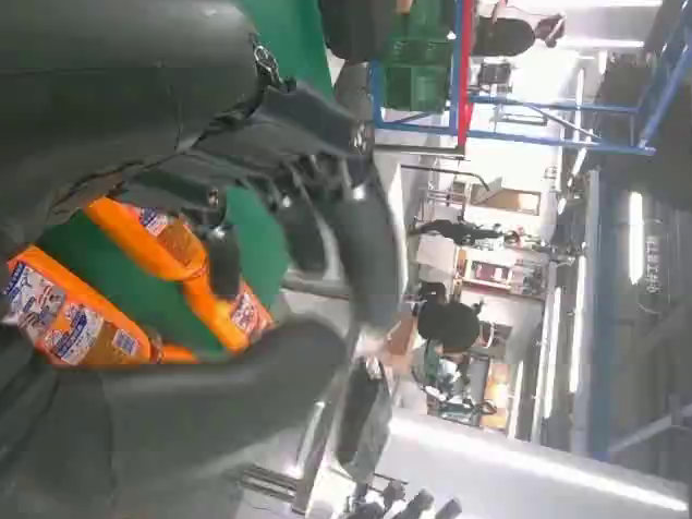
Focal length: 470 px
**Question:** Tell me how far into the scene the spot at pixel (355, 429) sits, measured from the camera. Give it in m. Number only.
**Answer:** 1.442

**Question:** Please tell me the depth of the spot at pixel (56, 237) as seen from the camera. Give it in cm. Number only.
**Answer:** 40.5

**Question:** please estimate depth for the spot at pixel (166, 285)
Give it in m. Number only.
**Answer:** 0.571

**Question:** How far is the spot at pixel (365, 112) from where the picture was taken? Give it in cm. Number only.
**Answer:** 333.9

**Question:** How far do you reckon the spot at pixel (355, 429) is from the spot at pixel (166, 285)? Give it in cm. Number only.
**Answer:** 103.3

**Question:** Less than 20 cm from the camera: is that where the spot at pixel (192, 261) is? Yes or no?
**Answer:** No

